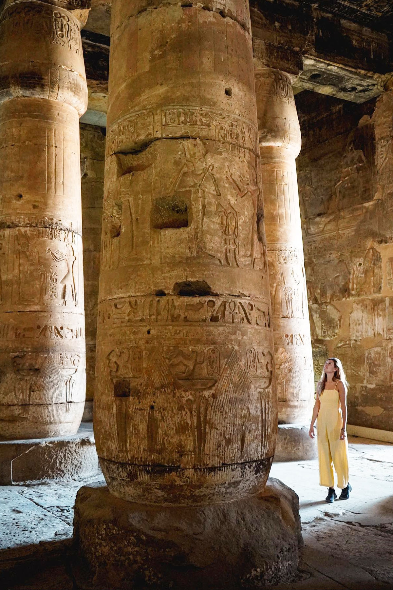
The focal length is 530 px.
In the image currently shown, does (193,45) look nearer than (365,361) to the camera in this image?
Yes

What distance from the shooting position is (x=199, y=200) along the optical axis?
10.1ft

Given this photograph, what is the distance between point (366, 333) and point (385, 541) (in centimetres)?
561

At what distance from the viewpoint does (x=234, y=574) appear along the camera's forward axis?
2.68 metres

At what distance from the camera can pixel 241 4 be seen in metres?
3.54

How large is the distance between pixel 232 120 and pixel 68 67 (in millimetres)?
3435

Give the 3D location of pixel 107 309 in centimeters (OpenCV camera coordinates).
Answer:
(-54, 9, 325)

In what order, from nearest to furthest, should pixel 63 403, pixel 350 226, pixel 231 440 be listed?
pixel 231 440 → pixel 63 403 → pixel 350 226

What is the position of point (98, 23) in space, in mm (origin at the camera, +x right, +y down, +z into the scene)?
(-1529, -4229, 8242)

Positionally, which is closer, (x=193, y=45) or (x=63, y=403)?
(x=193, y=45)

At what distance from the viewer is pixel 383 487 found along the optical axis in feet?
16.9

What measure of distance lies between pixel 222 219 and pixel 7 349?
10.8 ft

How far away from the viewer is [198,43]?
327 centimetres

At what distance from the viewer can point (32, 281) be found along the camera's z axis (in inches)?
220

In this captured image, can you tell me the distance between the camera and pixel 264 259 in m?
3.39

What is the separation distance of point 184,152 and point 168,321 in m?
1.01

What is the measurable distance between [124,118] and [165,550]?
2.52m

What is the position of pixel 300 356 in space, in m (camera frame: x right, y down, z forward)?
(1.36, 0.80, 6.90)

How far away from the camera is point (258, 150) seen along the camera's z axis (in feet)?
11.5

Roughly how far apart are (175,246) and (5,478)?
3305 millimetres

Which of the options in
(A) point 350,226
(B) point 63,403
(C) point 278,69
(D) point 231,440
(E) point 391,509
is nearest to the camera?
(D) point 231,440

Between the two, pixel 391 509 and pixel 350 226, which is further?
pixel 350 226

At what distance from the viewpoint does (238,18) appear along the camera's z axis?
11.4 ft
